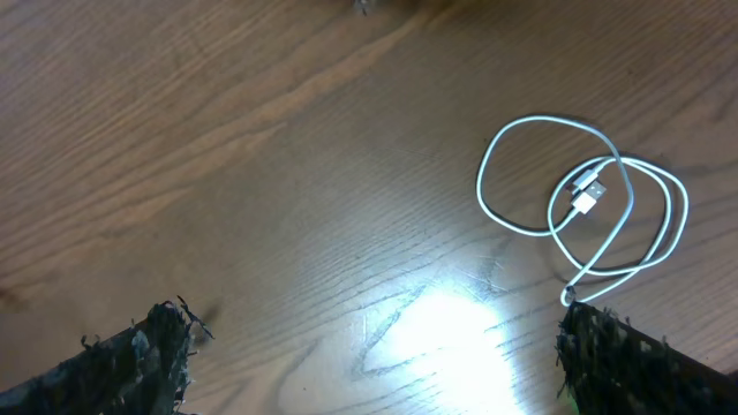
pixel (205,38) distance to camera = 311 millimeters
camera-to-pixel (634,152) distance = 293 millimeters
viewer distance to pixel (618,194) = 299 millimeters
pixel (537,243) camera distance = 312 millimeters
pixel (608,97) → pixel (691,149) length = 76 millimeters
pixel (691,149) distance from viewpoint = 289 millimeters
